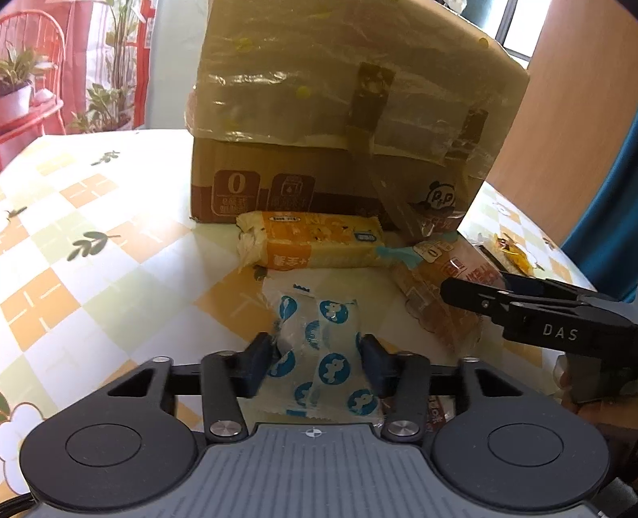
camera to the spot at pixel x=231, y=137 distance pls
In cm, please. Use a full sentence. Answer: The camera is separated from the spot at pixel x=231, y=137 by 18.6 cm.
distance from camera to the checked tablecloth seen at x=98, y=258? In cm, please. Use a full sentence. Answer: The checked tablecloth seen at x=98, y=258 appears at a camera distance of 17.7 cm.
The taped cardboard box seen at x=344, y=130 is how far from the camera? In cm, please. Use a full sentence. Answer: From where the picture was taken, the taped cardboard box seen at x=344, y=130 is about 20.3 cm away.
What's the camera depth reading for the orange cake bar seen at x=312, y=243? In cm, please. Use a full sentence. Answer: The range from the camera to the orange cake bar seen at x=312, y=243 is 21.2 cm.
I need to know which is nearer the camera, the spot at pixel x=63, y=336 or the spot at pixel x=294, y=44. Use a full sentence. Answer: Between the spot at pixel x=63, y=336 and the spot at pixel x=294, y=44, the lens is nearest to the spot at pixel x=63, y=336.
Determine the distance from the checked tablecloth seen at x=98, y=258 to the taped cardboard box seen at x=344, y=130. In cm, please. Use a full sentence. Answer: The direct distance between the checked tablecloth seen at x=98, y=258 and the taped cardboard box seen at x=344, y=130 works out to 20.3 cm.
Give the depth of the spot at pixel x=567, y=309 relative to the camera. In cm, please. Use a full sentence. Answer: The camera's distance to the spot at pixel x=567, y=309 comes out to 12.8 cm.
